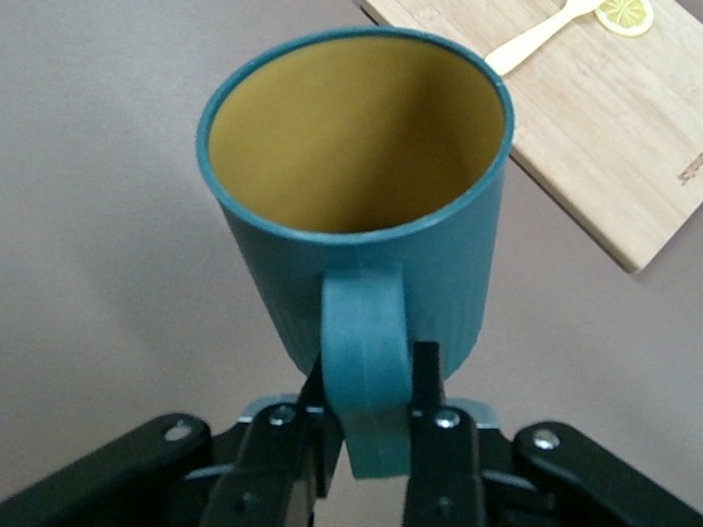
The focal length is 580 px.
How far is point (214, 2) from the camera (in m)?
0.500
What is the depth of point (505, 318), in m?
0.431
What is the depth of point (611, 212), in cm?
46.0
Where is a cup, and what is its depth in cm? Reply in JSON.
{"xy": [354, 148], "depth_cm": 19.3}
